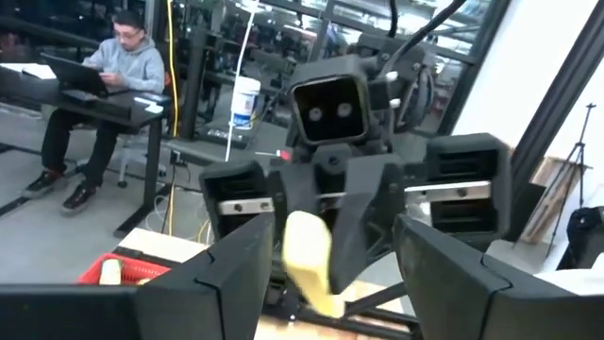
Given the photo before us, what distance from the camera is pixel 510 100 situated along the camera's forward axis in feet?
9.90

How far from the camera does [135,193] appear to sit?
8.160 ft

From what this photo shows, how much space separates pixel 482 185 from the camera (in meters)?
0.17

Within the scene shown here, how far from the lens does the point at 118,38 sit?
7.548 ft

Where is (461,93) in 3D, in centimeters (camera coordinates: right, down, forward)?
(180.8, -91.1, 349.4)

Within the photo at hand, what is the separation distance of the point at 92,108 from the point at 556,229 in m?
4.44

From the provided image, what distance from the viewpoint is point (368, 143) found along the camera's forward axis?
7.92 inches

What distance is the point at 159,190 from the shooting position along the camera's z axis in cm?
251.5

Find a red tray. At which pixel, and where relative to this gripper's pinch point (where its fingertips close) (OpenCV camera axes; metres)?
(124,269), offset (-0.392, 0.185, 0.531)

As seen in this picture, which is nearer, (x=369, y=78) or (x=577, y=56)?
(x=369, y=78)

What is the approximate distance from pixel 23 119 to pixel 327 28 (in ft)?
10.91

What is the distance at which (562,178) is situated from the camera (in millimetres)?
3218

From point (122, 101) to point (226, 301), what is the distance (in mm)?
2234

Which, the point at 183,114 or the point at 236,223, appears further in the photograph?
the point at 183,114

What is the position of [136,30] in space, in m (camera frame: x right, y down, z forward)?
(-1.267, -1.070, 2.274)

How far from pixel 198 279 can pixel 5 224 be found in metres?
2.54

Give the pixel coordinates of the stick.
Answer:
[307,260]

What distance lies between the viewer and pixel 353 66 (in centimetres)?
18.5

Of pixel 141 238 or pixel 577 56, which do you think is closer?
pixel 577 56
